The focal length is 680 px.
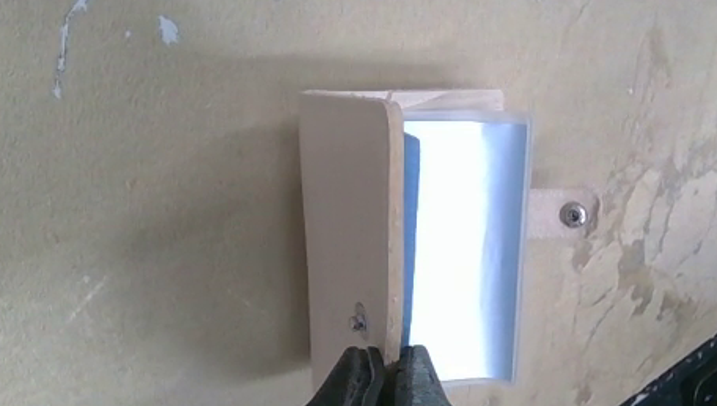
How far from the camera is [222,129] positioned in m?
0.21

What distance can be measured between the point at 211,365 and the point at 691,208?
0.949ft

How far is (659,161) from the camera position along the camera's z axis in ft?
1.13

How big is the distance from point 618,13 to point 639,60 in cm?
2.9

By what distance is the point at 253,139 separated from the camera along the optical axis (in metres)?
0.21

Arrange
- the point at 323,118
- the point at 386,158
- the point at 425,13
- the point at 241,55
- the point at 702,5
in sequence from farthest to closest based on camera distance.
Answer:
the point at 702,5
the point at 425,13
the point at 241,55
the point at 323,118
the point at 386,158

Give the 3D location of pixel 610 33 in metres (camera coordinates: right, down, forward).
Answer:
(0.116, -0.077, 0.304)

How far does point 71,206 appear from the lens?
187 mm

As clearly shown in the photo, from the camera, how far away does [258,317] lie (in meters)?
0.22

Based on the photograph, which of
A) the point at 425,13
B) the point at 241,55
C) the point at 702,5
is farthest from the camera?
the point at 702,5

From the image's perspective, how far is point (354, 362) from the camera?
0.410ft

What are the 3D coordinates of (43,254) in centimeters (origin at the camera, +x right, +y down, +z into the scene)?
(-8.2, 1.4, 18.5)

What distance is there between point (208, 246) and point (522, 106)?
14.3 centimetres

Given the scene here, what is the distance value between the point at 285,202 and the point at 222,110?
1.41 inches

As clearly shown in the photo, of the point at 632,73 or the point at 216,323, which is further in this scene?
the point at 632,73

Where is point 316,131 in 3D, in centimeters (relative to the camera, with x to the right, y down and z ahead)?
(-1.1, -1.9, 18.4)

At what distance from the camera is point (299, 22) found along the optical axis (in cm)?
21.6

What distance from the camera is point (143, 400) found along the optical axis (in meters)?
0.21

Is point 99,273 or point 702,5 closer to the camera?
point 99,273

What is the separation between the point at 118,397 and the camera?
202mm

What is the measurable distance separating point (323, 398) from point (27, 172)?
4.48 inches

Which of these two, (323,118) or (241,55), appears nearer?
(323,118)

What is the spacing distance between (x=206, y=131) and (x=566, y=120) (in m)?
0.17
